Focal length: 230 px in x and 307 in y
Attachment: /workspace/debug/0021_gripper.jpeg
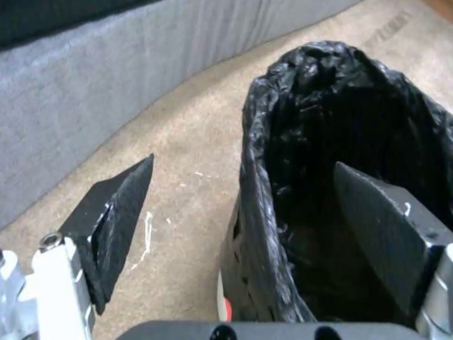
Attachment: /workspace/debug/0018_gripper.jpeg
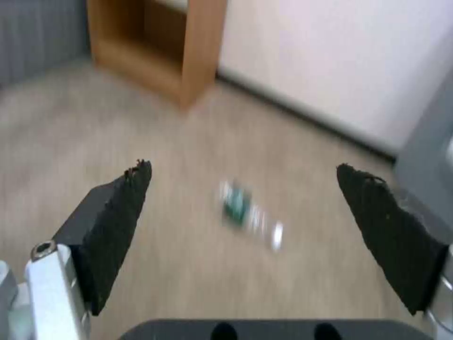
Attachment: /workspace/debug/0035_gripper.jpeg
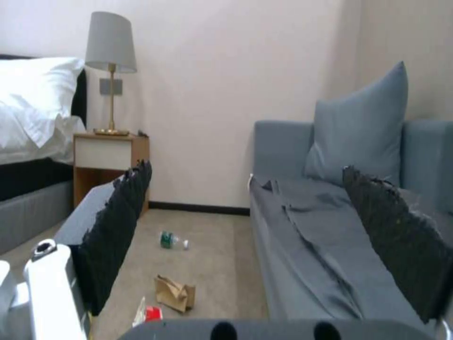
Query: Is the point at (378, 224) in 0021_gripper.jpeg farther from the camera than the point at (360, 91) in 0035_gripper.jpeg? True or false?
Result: False
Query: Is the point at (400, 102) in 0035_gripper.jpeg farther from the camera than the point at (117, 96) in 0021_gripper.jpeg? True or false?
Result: True
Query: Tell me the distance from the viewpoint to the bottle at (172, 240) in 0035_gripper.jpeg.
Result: 130.0 cm
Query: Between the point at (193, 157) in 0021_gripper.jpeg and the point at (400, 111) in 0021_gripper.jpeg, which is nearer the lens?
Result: The point at (400, 111) in 0021_gripper.jpeg
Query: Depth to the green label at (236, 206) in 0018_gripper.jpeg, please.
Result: 55.8 cm
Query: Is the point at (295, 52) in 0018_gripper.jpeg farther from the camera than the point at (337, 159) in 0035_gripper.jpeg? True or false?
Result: False
